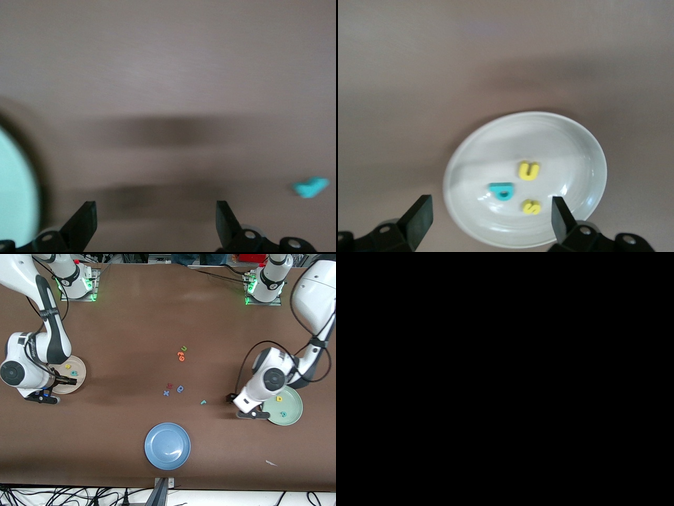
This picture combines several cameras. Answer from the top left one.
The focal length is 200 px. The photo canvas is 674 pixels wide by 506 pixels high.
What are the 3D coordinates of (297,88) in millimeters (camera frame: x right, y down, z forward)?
(121, -37, 190)

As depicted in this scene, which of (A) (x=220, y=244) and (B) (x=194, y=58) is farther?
(A) (x=220, y=244)

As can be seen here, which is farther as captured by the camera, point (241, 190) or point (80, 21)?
point (241, 190)

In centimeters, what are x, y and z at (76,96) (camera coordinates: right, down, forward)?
(-8.7, -3.0, 18.8)

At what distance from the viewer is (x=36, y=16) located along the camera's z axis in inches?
7.04

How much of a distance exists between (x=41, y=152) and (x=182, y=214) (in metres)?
0.151

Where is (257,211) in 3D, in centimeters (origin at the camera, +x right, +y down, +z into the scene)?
(9.0, 8.5, 20.6)

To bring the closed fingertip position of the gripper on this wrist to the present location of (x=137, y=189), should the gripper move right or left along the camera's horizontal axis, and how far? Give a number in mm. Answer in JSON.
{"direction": "left", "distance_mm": 21}

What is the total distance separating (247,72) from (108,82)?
12.9 centimetres

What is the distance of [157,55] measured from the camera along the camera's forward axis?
0.185 metres

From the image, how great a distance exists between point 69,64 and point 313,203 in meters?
0.274

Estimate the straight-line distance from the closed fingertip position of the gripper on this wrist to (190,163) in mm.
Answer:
54

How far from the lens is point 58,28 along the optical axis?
0.592 feet

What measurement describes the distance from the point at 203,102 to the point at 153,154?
69 millimetres

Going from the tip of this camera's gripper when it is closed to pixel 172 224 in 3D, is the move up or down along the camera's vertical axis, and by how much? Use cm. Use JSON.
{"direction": "down", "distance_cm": 3.5}

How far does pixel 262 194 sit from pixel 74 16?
244 millimetres

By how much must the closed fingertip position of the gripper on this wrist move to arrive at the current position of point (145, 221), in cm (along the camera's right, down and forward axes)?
(-1.4, 3.1, 4.1)

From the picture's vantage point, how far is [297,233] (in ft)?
0.687

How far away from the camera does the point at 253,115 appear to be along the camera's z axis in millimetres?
193

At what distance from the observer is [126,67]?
18.6cm

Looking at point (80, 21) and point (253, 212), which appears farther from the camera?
point (253, 212)

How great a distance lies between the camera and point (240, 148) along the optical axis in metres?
0.197

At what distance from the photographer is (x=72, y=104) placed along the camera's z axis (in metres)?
0.189

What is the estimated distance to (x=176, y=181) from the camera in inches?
7.90

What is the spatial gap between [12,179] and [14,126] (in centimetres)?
4.9
